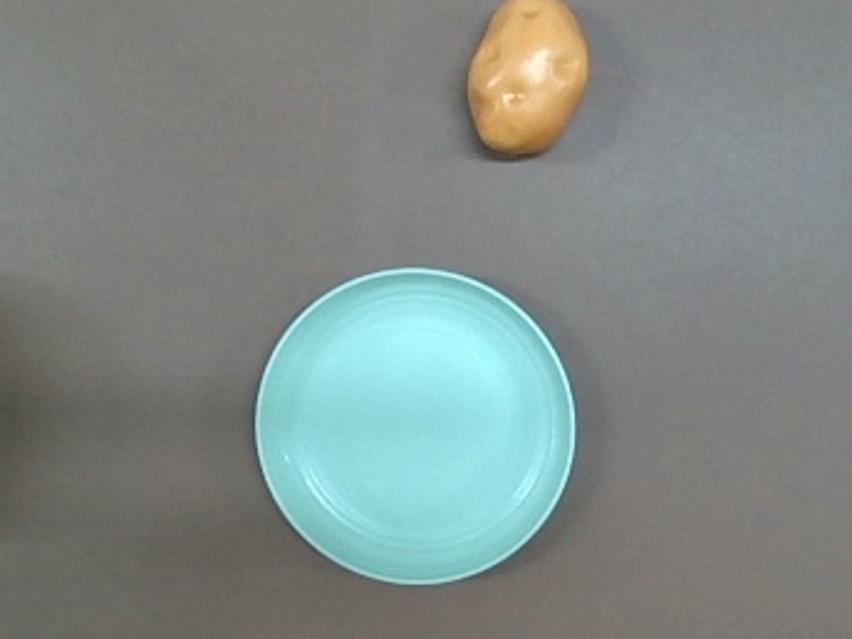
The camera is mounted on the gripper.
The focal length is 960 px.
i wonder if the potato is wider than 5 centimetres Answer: yes
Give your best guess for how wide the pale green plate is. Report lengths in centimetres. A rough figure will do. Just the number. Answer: 20
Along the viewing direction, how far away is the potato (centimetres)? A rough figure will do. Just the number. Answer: 54
